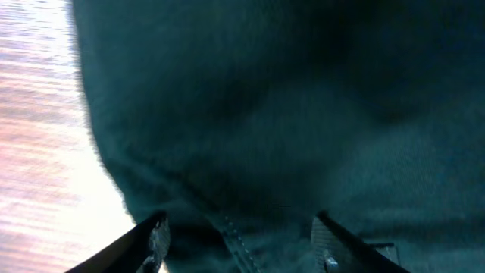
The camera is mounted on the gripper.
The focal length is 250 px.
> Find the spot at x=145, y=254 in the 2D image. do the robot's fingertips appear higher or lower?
In the 2D image, the robot's fingertips appear higher than the spot at x=145, y=254.
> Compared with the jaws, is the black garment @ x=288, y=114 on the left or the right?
Right!
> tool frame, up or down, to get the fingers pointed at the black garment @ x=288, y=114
Move the gripper up.
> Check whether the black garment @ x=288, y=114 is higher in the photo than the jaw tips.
Yes.
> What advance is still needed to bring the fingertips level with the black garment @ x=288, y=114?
1.5 cm more.
